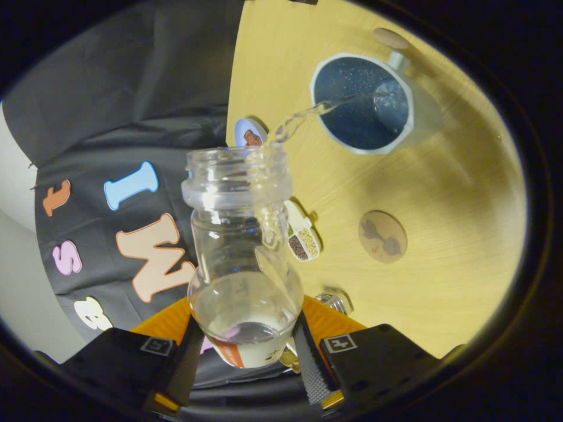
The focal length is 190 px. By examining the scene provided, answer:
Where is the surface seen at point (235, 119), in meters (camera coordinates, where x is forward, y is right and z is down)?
(0.627, -0.157, -0.392)

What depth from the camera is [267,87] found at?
38.4 cm

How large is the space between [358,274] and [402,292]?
119mm

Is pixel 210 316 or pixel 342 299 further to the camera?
pixel 342 299

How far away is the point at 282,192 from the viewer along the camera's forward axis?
0.077m

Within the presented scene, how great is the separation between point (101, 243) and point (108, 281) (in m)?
0.212

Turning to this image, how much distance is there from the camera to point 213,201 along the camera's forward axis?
0.068m

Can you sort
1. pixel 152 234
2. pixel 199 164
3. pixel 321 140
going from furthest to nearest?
pixel 152 234
pixel 321 140
pixel 199 164

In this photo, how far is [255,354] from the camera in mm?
83

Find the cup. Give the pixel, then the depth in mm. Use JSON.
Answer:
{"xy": [370, 105], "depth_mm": 192}

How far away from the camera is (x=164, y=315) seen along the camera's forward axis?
0.272 feet

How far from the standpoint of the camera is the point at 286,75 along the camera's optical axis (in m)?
0.312

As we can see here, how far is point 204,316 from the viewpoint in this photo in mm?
80

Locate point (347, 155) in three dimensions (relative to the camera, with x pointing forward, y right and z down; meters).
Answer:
(0.301, 0.114, -0.108)

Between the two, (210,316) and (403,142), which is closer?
(210,316)

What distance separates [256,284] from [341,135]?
154 mm

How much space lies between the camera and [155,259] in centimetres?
63.7

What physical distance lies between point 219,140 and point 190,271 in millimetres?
724

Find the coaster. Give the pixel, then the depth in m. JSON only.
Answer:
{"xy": [382, 237], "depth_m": 0.293}
